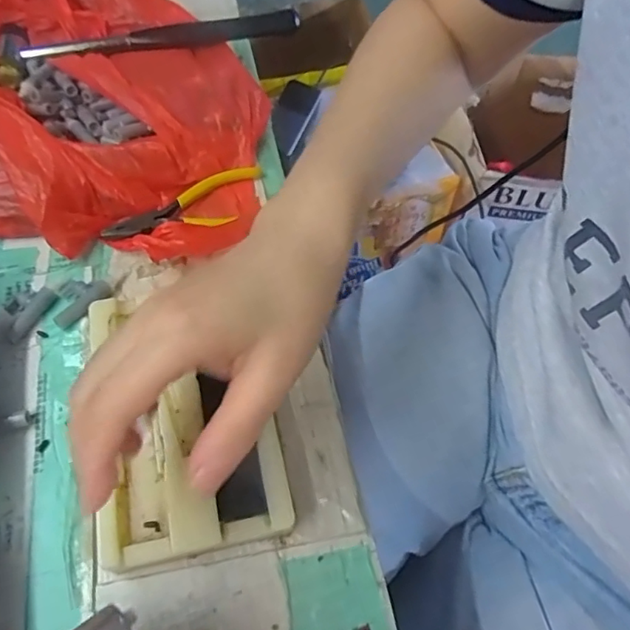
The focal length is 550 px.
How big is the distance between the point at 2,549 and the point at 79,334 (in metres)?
0.114

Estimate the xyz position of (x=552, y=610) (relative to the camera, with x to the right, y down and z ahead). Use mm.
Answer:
(136, 169, 341)

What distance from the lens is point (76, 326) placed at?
1.034ft

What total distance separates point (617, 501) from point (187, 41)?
414mm

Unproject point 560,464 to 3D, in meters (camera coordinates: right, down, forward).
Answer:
(0.128, 0.077, 0.304)

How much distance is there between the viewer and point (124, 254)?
0.346 meters

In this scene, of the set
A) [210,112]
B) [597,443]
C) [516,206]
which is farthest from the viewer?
[516,206]

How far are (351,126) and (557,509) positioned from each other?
236mm

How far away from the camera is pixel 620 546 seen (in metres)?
0.300

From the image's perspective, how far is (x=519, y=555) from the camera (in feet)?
1.215

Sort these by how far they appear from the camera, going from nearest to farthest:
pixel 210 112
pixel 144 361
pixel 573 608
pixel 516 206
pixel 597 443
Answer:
pixel 144 361 < pixel 597 443 < pixel 573 608 < pixel 210 112 < pixel 516 206

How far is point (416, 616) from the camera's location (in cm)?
36.0

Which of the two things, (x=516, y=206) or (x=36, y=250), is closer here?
(x=36, y=250)

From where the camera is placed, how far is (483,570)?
0.366 m

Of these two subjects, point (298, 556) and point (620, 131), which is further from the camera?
point (298, 556)

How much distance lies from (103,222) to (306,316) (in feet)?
0.649

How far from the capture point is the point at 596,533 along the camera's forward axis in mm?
307

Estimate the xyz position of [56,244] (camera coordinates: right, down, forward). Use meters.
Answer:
(-0.160, -0.043, 0.327)

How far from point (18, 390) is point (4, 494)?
54mm

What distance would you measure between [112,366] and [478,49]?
0.857 ft

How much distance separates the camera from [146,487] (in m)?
0.270

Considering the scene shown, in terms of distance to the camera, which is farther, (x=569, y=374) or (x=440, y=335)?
(x=440, y=335)

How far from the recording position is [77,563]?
26.0 centimetres
